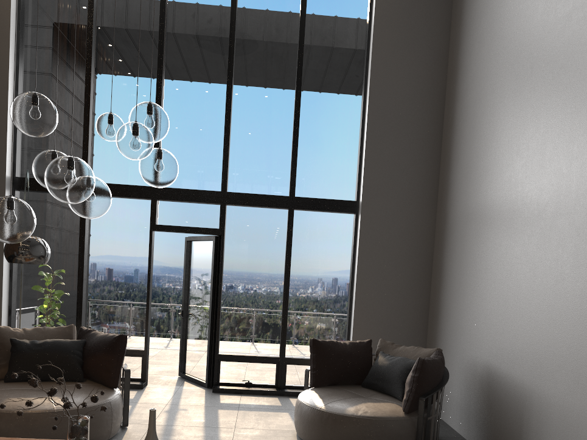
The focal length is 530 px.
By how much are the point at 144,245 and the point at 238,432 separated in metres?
2.92

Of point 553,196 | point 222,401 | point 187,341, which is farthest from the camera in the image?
point 187,341

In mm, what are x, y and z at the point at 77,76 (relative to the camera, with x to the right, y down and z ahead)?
(-2664, -1744, 6954)

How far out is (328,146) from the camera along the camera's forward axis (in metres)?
7.04

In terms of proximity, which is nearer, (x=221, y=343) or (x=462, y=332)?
(x=462, y=332)

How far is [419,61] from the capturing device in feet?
22.7

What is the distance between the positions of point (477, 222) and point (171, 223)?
3692 mm

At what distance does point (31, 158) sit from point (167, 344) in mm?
4740

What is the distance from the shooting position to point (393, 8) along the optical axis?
274 inches

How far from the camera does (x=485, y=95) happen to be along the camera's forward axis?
559 centimetres

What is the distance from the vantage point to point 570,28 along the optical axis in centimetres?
412

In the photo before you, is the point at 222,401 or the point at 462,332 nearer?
the point at 462,332

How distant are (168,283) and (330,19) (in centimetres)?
1868

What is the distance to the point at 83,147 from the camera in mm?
6765

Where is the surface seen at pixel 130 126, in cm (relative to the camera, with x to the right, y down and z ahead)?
(-80, -45, 273)

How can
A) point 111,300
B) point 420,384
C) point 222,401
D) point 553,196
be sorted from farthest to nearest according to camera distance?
1. point 111,300
2. point 222,401
3. point 420,384
4. point 553,196

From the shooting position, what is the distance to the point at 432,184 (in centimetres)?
679

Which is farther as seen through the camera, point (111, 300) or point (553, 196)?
point (111, 300)

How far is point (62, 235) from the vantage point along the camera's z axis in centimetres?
675

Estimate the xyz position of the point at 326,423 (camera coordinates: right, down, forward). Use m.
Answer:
(0.29, 1.76, 4.40)

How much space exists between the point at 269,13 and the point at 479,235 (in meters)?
3.91

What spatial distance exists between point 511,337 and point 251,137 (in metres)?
4.06

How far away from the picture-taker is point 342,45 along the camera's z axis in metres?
7.17
